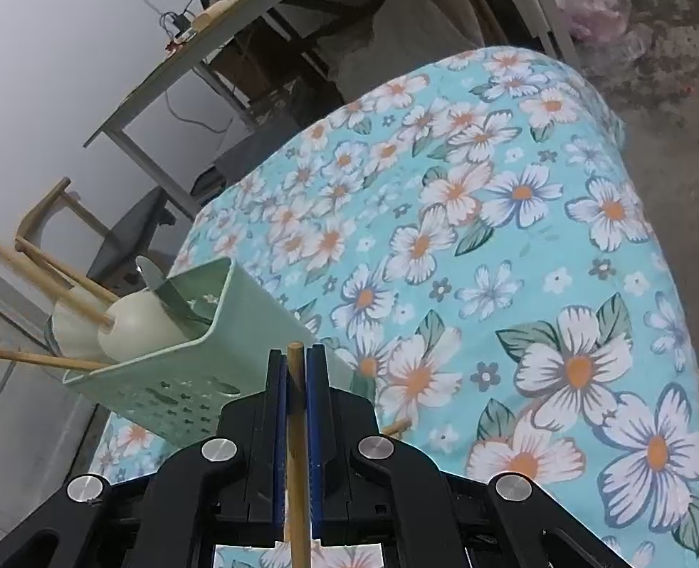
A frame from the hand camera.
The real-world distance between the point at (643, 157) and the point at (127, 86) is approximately 2048 millimeters.
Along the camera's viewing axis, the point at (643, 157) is 844 millimeters out.
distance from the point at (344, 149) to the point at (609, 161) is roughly 320 millimeters
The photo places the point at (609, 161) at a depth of 297 millimeters.
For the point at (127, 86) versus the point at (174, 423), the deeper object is the point at (127, 86).
